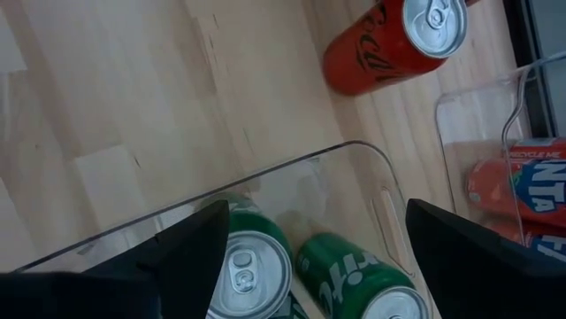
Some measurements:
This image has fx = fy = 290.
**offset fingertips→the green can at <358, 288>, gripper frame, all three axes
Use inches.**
right: 1.5, down: 3.7, forward: 2.2

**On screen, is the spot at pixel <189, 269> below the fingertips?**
yes

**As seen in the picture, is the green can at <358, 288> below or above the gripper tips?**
below

